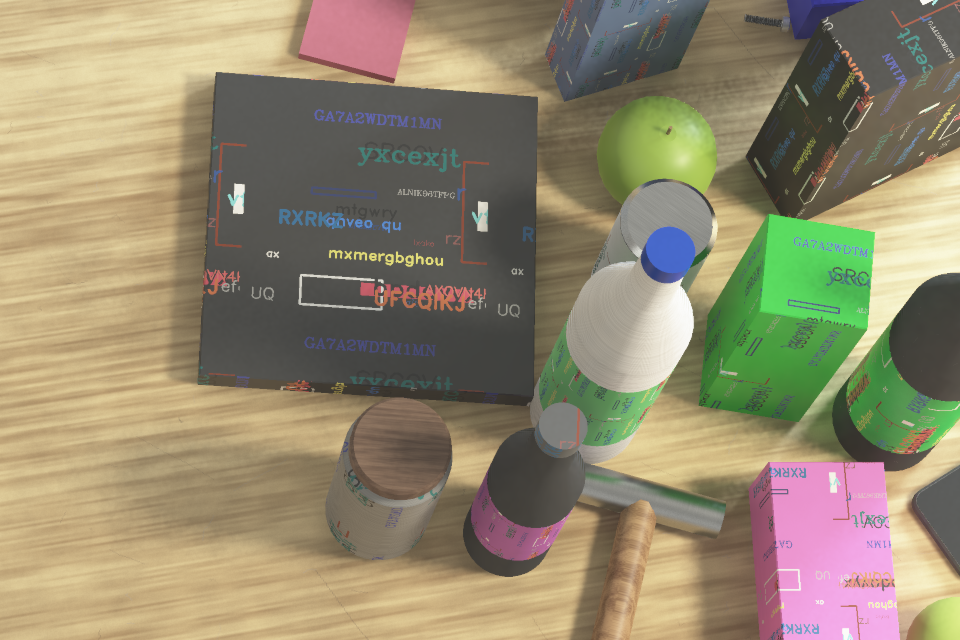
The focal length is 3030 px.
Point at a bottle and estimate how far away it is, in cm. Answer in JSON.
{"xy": [527, 493], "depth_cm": 189.6}
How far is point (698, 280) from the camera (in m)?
2.135
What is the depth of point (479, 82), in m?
2.166
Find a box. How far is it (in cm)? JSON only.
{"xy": [787, 318], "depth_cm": 193.4}
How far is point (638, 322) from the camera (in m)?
1.870
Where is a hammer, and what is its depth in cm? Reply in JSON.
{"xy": [637, 536], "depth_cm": 203.5}
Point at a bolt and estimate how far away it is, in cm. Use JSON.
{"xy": [770, 21], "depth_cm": 220.7}
